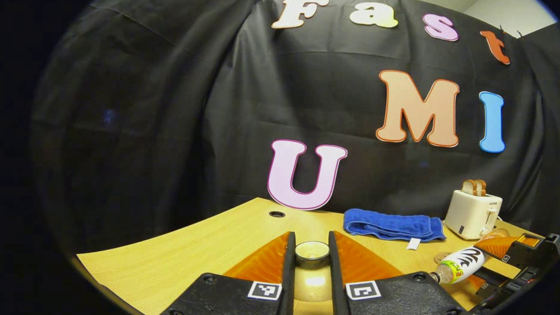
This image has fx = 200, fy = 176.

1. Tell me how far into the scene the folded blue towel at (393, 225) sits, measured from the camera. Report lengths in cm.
About 46.7 centimetres
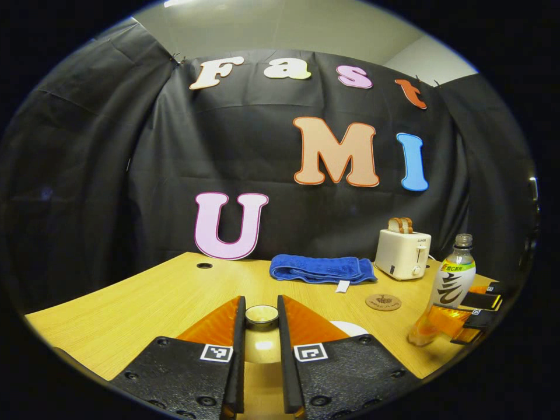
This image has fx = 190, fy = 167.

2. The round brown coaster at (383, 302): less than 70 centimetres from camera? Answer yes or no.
Yes
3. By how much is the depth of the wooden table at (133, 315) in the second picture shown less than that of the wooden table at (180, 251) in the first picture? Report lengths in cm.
10.0 centimetres
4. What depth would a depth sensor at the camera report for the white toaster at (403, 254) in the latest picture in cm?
About 43.4 centimetres
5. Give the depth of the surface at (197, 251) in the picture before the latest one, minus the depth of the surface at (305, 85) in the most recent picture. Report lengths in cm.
-38.2 centimetres
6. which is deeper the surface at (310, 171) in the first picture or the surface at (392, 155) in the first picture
The surface at (310, 171) in the first picture
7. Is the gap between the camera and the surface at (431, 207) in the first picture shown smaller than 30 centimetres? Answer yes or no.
No
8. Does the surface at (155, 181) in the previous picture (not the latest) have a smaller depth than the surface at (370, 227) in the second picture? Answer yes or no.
Yes
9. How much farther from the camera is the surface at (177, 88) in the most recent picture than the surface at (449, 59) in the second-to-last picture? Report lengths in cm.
22.4 centimetres
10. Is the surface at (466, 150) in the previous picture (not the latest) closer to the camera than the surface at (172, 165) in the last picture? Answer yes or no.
Yes
